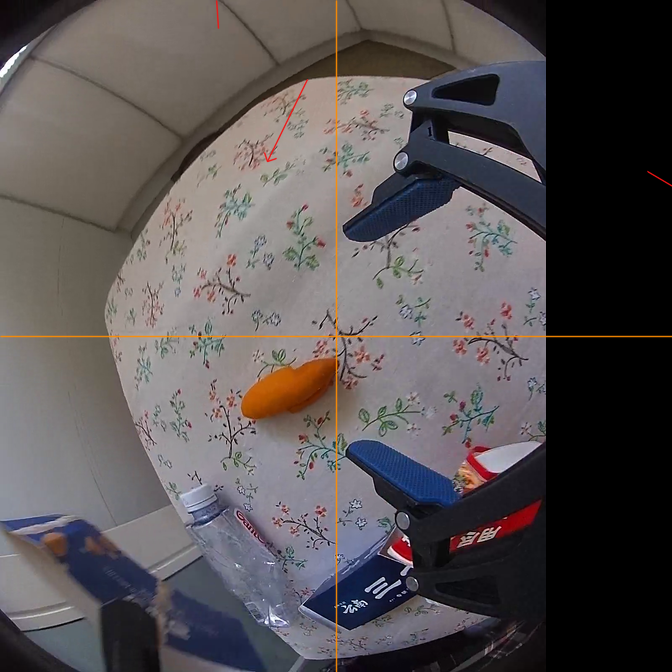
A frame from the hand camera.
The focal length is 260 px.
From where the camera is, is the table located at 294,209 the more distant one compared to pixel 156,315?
no
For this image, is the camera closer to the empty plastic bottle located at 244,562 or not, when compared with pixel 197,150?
yes
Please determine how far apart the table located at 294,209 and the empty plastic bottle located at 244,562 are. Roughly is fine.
311 millimeters
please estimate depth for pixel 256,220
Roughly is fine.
205 millimeters
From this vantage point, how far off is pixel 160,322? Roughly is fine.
257 millimeters
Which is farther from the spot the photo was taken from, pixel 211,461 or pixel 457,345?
pixel 211,461
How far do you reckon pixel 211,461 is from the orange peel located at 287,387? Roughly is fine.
124 millimeters
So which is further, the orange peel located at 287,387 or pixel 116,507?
pixel 116,507
